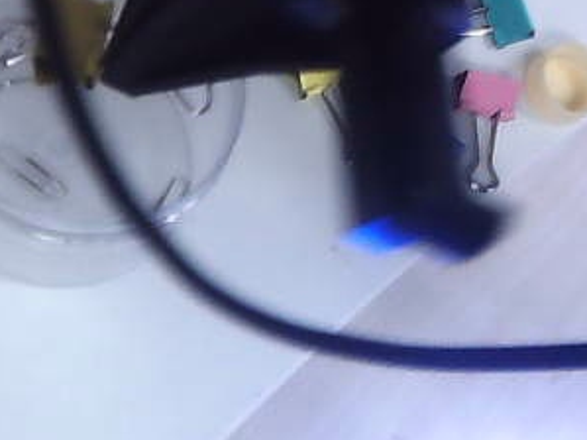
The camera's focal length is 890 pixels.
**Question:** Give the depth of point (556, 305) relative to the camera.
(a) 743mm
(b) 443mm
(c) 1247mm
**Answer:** b

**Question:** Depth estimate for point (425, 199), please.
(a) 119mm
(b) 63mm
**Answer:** a

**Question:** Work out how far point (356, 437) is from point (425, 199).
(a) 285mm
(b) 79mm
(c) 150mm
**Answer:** a

